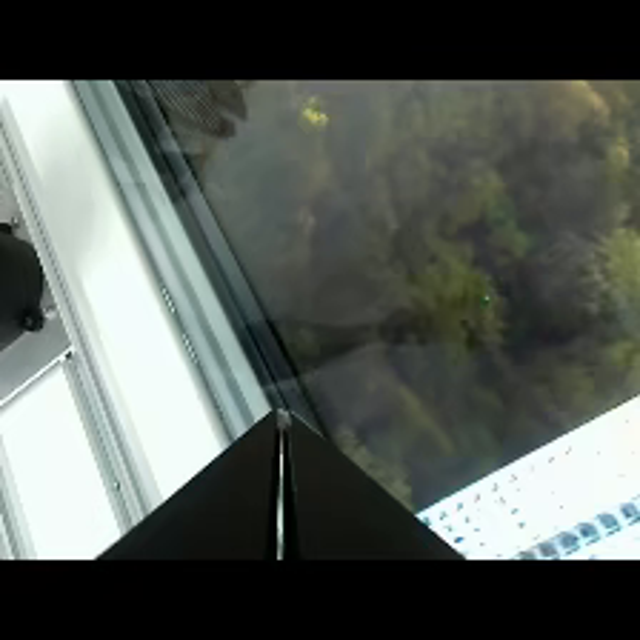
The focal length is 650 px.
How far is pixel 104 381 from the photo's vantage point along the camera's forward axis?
21.37 inches

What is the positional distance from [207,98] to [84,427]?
29.1cm

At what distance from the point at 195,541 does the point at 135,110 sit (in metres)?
0.552

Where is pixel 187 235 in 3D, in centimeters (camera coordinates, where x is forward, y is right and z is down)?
(53.0, -7.3, -9.7)

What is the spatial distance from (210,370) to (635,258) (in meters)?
0.291

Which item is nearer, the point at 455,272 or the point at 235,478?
the point at 235,478

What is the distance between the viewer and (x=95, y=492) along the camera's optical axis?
0.522 meters

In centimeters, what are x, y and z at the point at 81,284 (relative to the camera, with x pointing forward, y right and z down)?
(57.7, -17.3, -6.2)

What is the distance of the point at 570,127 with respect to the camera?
0.396m

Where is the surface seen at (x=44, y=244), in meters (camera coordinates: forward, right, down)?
(0.592, -0.211, -0.100)

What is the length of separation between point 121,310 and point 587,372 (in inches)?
14.12

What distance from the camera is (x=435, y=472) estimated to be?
15.82 inches

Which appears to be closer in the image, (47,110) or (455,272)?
(455,272)

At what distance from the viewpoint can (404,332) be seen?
42.6cm

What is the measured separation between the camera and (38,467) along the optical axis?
564mm

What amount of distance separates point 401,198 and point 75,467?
335 mm

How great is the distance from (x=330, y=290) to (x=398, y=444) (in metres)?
0.118

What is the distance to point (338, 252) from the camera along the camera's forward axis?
45.9 cm

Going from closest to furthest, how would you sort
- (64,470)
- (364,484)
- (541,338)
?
(364,484) → (541,338) → (64,470)

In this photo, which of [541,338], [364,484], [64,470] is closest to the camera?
[364,484]

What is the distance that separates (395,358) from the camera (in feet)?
1.399

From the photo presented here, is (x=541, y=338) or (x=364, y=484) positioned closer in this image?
(x=364, y=484)

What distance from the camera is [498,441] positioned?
1.265ft
